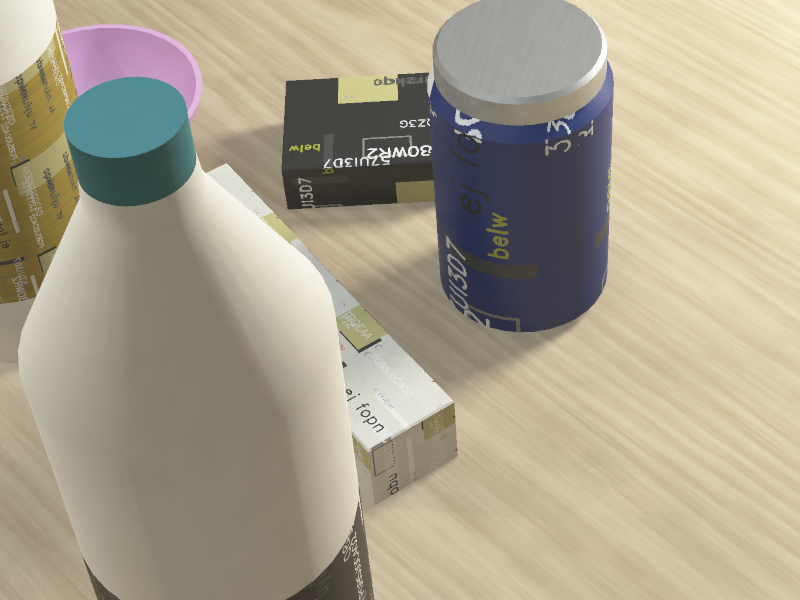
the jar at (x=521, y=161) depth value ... 69.2 centimetres
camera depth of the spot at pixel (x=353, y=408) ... 70.3 centimetres
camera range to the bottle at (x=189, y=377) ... 43.6 centimetres
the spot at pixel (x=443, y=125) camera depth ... 70.1 centimetres
